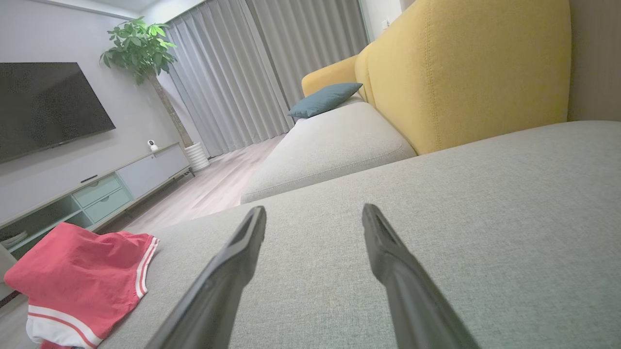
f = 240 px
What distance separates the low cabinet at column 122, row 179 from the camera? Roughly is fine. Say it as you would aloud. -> Seven feet.
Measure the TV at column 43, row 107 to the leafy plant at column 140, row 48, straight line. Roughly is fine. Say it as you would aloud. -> Four feet.
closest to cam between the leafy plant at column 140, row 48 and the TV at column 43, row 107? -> The TV.
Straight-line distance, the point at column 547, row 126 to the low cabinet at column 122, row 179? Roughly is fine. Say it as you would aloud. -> Nine feet.
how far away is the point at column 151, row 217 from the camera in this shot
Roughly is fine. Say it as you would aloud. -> Seven feet.
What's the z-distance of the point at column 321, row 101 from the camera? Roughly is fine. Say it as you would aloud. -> Six feet.
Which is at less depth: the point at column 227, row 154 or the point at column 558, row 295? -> The point at column 558, row 295.
